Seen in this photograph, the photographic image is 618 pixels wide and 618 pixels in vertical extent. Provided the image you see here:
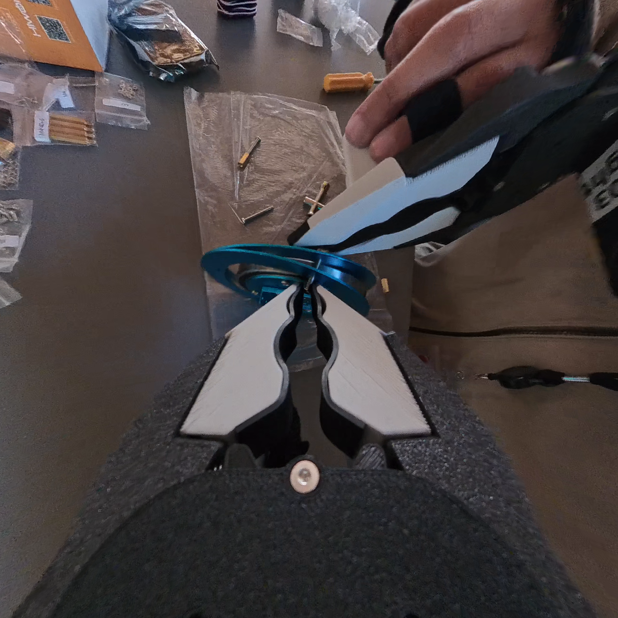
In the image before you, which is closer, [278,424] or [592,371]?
[278,424]

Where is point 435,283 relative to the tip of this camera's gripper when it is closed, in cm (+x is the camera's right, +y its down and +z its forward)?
(16.6, -1.9, 18.7)

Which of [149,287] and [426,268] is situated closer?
[149,287]

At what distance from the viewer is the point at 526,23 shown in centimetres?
10.6

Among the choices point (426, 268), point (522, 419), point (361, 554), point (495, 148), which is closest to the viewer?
point (361, 554)

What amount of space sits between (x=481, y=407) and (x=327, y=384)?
0.263 meters

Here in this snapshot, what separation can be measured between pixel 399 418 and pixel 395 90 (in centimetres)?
14.2

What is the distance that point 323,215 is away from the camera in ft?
0.431

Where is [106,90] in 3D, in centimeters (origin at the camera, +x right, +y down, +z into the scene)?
(-19.6, -21.2, 25.1)

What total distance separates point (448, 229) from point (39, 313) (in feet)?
1.004

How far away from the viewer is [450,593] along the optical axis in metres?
0.038

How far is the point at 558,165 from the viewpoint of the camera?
0.138 metres

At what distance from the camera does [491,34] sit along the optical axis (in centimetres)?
10.7

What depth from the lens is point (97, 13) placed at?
24.9 centimetres

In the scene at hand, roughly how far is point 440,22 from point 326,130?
227 millimetres

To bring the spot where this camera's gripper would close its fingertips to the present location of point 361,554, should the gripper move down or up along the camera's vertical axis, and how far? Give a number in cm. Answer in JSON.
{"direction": "down", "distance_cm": 5.4}

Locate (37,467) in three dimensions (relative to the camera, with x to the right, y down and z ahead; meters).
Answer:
(-0.187, 0.110, 0.179)

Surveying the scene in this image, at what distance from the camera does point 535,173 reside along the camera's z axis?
13.7 cm

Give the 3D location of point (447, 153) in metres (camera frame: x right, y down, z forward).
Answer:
(0.056, -0.063, 0.105)

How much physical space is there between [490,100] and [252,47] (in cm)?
34.7

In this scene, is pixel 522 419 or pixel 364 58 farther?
pixel 364 58

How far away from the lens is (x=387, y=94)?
123mm

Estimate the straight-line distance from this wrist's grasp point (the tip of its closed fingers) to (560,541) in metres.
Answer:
0.260

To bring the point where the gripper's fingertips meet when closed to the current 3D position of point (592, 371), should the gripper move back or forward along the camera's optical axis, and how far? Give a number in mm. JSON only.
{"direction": "forward", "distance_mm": 50}

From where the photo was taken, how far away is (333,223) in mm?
131

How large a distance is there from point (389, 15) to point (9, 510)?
40.2 centimetres

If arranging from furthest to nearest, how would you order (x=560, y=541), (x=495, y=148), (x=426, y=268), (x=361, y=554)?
(x=426, y=268) > (x=560, y=541) > (x=495, y=148) > (x=361, y=554)
